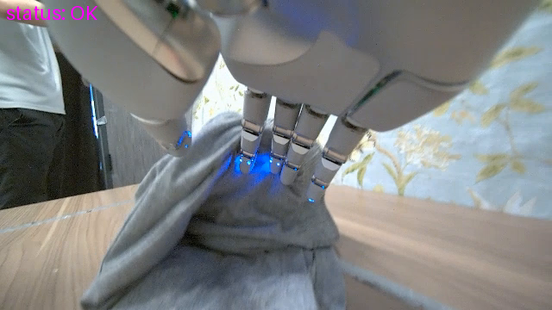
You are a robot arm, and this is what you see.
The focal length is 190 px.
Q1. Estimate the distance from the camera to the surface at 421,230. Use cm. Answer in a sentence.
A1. The range from the camera to the surface at 421,230 is 26.0 cm.

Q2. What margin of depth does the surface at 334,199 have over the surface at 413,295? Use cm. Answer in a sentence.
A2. From the viewpoint, the surface at 334,199 is farther than the surface at 413,295 by approximately 22.9 cm.

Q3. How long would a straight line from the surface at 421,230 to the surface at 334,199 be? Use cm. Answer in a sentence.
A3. The Euclidean distance from the surface at 421,230 to the surface at 334,199 measures 15.3 cm.

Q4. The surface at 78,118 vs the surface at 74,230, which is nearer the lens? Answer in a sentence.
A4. Of the surface at 78,118 and the surface at 74,230, nearest the camera position is the surface at 74,230.

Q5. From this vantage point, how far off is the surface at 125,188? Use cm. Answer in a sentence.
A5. The range from the camera to the surface at 125,188 is 58.8 cm.

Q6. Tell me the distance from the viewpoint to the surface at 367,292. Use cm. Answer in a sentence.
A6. From the viewpoint of this photo, the surface at 367,292 is 16.8 cm away.

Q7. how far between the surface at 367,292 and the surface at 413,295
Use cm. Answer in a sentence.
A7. The Euclidean distance from the surface at 367,292 to the surface at 413,295 measures 3.6 cm.

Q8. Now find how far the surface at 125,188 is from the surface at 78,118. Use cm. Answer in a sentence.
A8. The vector from the surface at 78,118 to the surface at 125,188 has a length of 129.4 cm.

